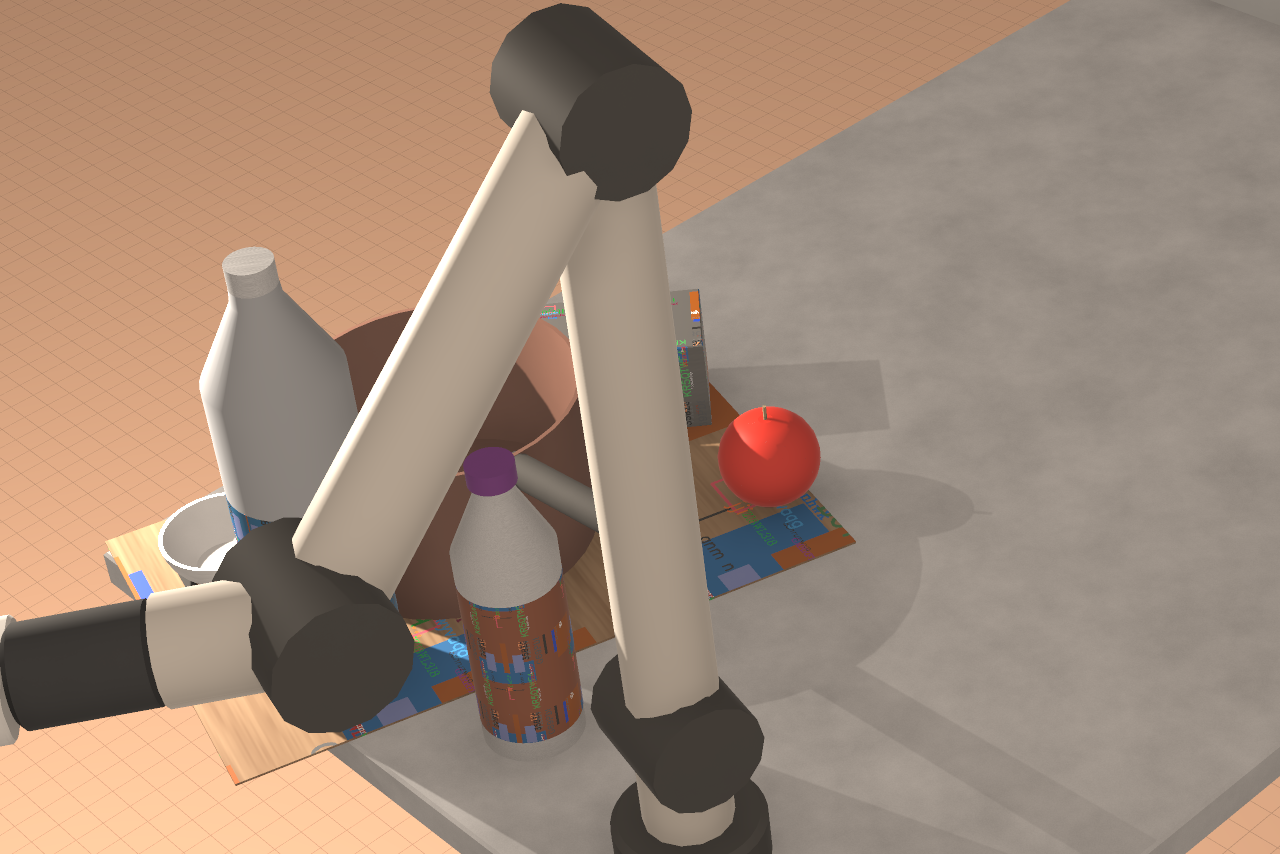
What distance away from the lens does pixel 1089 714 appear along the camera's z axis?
1682 millimetres

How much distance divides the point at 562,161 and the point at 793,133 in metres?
2.530

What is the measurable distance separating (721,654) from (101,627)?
1.918 feet

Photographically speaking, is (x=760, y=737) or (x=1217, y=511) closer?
(x=760, y=737)

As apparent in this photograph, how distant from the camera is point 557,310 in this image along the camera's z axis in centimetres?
197.0

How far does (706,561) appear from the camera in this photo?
1.835m

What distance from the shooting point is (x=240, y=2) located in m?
4.284

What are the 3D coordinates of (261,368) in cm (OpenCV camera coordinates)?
(-21.8, -3.4, 161.1)

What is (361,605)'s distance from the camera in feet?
4.050

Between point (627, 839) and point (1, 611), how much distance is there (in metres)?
1.698

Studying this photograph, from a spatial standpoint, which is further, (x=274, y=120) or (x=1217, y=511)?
(x=274, y=120)

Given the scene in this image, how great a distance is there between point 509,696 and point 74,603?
1.561 metres

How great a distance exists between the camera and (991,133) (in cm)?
223.6

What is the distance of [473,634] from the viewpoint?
1.654 m

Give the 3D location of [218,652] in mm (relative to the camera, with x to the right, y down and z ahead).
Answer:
(-188, 101, 1250)

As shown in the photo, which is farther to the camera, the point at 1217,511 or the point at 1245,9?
the point at 1245,9

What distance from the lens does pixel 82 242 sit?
3760mm

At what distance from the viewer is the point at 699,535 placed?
4.834 ft

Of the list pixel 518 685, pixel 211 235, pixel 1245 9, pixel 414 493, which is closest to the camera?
pixel 414 493

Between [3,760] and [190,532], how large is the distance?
1.130m

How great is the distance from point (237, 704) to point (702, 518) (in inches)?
13.13

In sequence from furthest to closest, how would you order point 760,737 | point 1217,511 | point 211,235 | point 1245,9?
point 211,235 → point 1245,9 → point 1217,511 → point 760,737

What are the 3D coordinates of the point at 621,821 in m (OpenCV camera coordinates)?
(-0.011, 0.225, 1.601)
